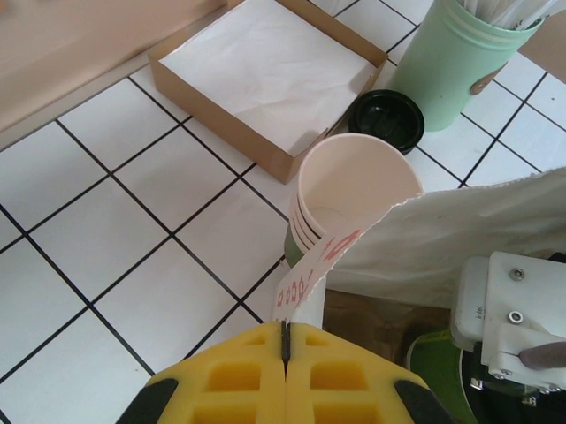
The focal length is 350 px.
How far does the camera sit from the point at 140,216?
0.367 m

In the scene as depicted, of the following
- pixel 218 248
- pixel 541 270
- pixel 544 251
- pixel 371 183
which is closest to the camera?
pixel 541 270

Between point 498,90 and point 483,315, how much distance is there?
0.498 meters

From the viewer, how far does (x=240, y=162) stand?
41.0 centimetres

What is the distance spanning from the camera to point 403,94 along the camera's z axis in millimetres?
436

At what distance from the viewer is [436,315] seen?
1.088 feet

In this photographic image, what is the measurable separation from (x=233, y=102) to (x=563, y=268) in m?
0.339

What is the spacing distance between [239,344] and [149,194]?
33.1cm

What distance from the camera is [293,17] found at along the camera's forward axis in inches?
18.41

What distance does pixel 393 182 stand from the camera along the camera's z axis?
0.264m

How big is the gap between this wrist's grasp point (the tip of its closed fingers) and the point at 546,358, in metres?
0.101

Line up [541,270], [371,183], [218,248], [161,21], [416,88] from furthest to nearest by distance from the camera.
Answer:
[161,21]
[416,88]
[218,248]
[371,183]
[541,270]

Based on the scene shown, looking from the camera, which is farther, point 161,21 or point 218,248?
point 161,21

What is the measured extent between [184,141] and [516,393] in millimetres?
375

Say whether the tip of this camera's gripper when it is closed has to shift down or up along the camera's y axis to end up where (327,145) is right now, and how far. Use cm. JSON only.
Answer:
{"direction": "up", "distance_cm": 8.3}

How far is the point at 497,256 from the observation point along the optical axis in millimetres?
158

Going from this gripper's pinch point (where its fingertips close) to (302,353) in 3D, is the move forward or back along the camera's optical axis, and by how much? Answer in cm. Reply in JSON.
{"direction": "back", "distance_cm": 1.9}

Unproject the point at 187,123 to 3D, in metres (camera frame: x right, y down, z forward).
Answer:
(-0.114, -0.110, 0.421)

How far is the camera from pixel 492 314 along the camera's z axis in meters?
0.148

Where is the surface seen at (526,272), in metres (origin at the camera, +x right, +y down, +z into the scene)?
(0.108, 0.026, 0.152)

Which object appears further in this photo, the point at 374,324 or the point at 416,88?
the point at 416,88

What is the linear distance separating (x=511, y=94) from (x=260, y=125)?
1.319ft

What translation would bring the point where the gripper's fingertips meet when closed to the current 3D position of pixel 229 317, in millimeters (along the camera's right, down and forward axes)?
(-52, 67, 246)

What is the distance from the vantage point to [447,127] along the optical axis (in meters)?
0.478

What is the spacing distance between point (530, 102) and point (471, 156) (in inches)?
6.44

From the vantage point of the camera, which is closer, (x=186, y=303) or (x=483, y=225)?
(x=483, y=225)

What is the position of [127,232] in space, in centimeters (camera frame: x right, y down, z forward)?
(-15.8, 1.9, 35.9)
